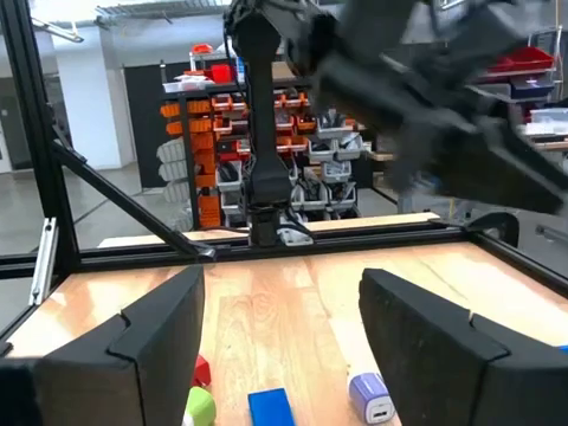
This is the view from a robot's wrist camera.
Operator: Distance from the end of the fingers to the blue block @ (x=269, y=402), please. I need it in centimeters. Answer in a sentence.
Robot: The straight-line distance between the gripper tips and the blue block @ (x=269, y=402) is 27.2 centimetres.
Operator: To center the red cube on the gripper's axis, what sideways and vertical motion is required (centimeters)? Answer in a sentence.
Robot: In the plane normal to the approach direction, the tool must move to align with the red cube by 5.1 centimetres to the left and 23.1 centimetres down.
Operator: Please estimate how far the red cube lies ahead of the gripper tips along its pointing axis. I need it in centimeters. Answer in a sentence.
Robot: The remaining forward travel before the fingers are even with the red cube is 20.2 centimetres.
